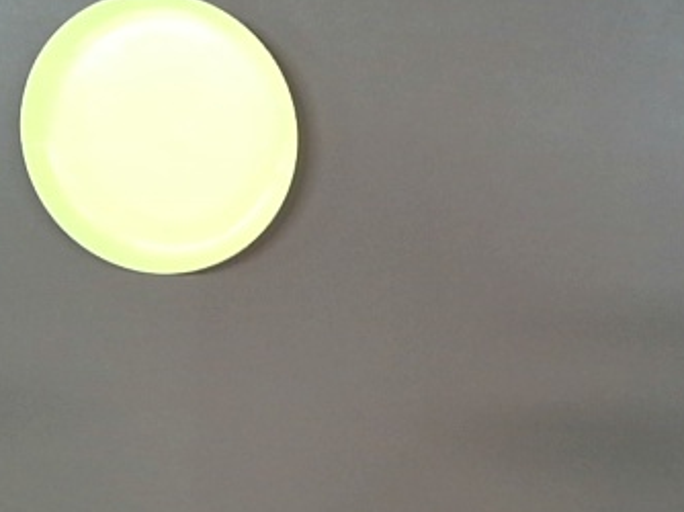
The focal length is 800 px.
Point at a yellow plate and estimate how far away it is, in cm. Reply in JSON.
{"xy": [160, 132], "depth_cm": 54.0}
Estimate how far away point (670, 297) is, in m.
0.568
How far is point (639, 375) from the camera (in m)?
0.581
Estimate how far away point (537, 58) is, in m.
0.531
